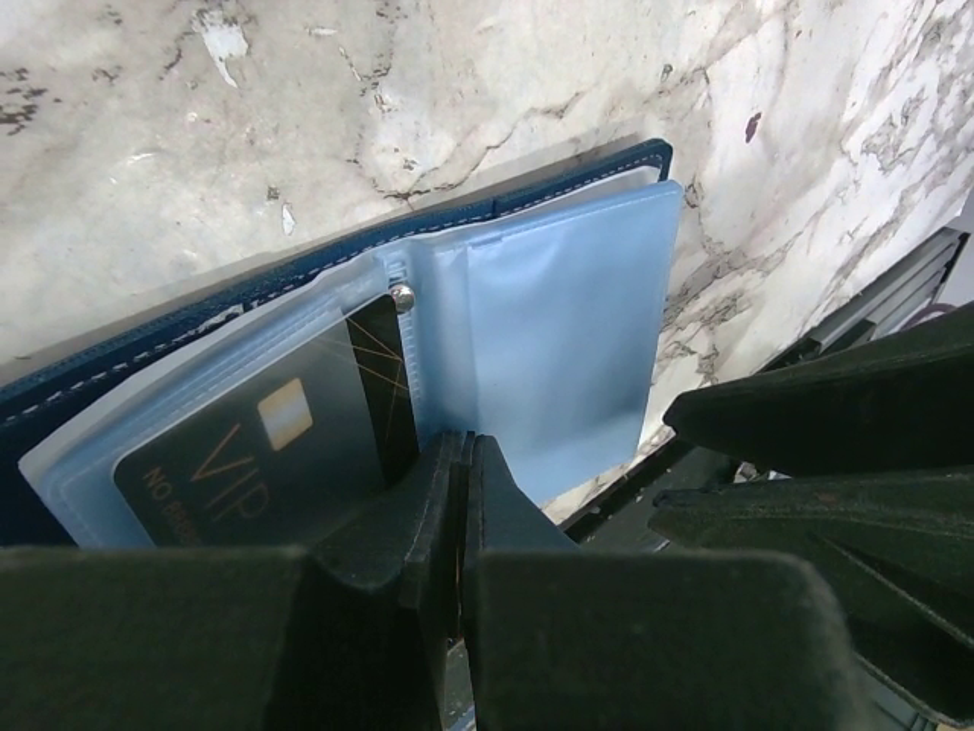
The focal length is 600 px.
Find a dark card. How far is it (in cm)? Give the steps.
Position in the image: (276, 460)
Edge pixels: (153, 539), (407, 381)
Size in pixels = sqrt((407 - 153)^2 + (539 - 381)^2) = 299 px
Actual size ≈ 5.2 cm
Depth = focal length * actual size / size in pixels = 600 * 5.2 / 299 = 10.4 cm
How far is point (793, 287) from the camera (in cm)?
30.2
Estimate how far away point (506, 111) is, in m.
0.122
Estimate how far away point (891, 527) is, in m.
0.122
